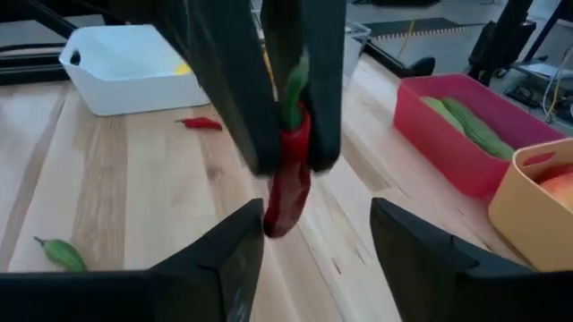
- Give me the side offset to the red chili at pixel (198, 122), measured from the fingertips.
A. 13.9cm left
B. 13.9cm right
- A
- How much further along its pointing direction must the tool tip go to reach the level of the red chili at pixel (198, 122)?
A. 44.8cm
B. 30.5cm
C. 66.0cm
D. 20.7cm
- B
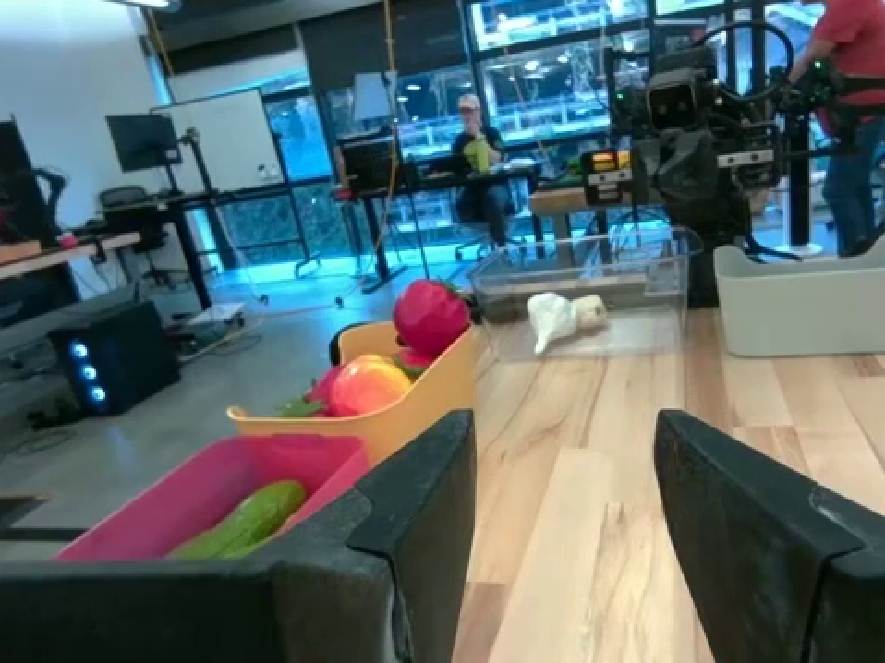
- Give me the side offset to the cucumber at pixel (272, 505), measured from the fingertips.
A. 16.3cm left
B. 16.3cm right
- A
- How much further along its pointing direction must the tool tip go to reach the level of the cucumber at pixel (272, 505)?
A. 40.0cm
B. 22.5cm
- B
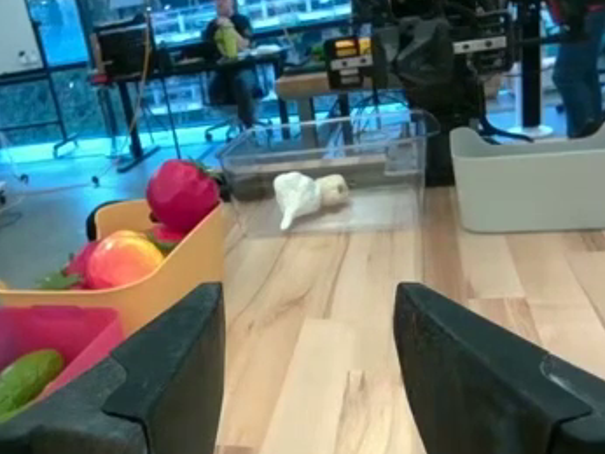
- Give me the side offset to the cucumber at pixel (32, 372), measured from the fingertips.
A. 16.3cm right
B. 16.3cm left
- B
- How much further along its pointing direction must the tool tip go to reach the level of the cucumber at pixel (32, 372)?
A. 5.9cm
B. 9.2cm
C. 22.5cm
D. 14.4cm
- C
